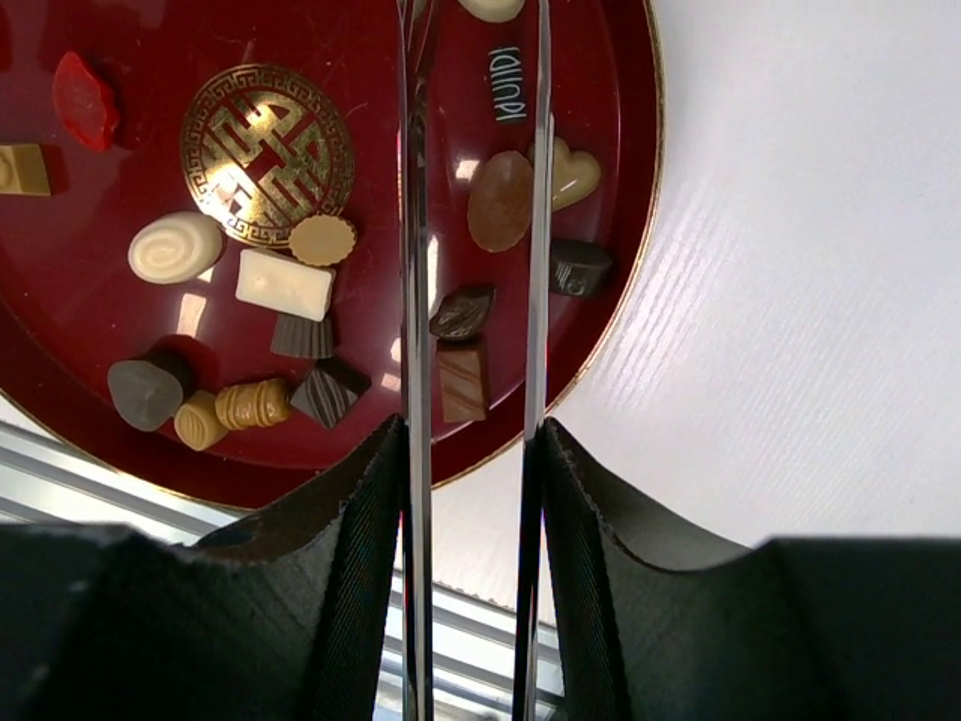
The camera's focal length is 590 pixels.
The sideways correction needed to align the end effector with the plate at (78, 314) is 17.7 centimeters to the left.
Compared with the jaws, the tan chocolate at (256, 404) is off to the left.
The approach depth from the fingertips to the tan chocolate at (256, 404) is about 6.5 centimeters.
